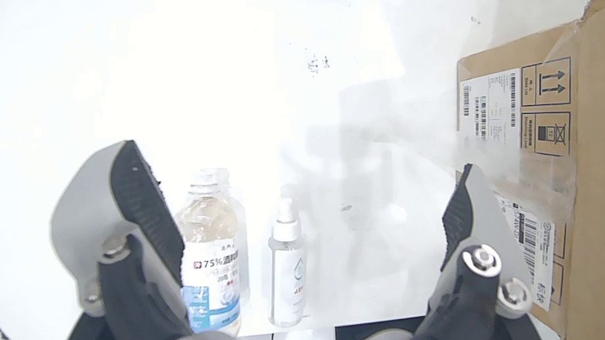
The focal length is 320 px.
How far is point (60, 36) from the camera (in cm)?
32.4
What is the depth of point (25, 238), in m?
0.343
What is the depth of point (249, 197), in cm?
35.7
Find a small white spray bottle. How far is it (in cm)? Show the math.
Pixel: (285, 244)
Edge pixels: (287, 197), (287, 327)
Apparent size = 327 − 197 = 130 px
Physical size ≈ 14.1 cm
Depth = focal length × physical size ÷ apparent size = 320 × 14.1 ÷ 130 = 34.7 cm
